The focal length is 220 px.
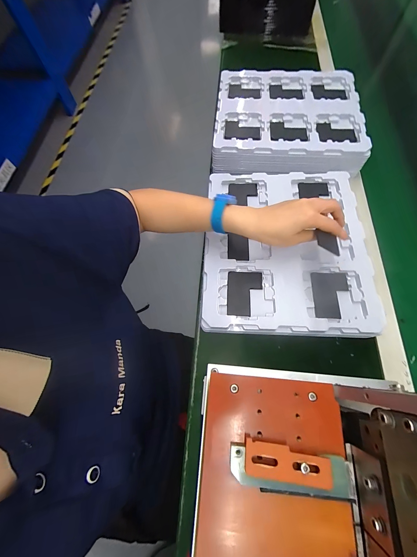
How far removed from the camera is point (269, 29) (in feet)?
2.47

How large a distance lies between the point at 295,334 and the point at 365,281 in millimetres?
143

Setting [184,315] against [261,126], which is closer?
[261,126]

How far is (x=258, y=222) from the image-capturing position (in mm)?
316

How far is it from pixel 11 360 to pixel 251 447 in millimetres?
218

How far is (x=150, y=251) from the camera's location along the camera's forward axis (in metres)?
0.59

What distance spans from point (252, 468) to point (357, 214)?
42.3cm

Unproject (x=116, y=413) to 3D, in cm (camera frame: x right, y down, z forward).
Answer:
(-9.0, 13.1, 21.8)

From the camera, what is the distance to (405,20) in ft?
3.06

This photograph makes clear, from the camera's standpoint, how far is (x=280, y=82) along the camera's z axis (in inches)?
21.52

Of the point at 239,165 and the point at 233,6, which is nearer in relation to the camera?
the point at 239,165

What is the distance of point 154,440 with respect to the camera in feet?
1.44

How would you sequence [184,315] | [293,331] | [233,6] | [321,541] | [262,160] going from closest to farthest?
1. [321,541]
2. [293,331]
3. [262,160]
4. [184,315]
5. [233,6]

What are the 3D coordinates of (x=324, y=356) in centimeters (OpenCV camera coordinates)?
(18.9, 12.6, 36.2)

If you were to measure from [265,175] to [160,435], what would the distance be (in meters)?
0.56

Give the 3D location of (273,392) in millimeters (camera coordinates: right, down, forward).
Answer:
(72, 127, 248)

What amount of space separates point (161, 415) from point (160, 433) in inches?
1.21

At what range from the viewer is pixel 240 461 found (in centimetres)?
21.7

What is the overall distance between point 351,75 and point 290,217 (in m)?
0.51

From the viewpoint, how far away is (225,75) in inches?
21.95

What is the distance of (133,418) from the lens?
0.26 m

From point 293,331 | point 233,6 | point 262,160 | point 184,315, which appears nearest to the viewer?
point 293,331

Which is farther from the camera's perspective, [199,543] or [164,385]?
[164,385]
